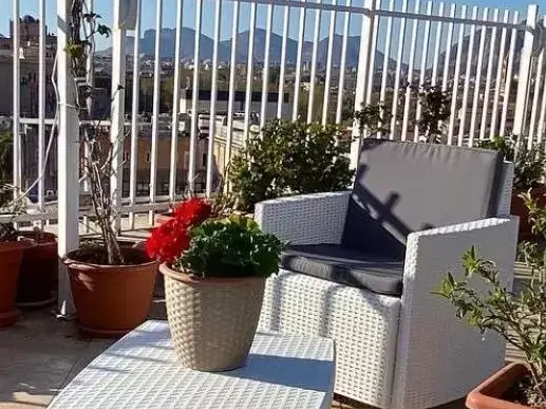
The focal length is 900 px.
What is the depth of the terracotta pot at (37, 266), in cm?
454.7
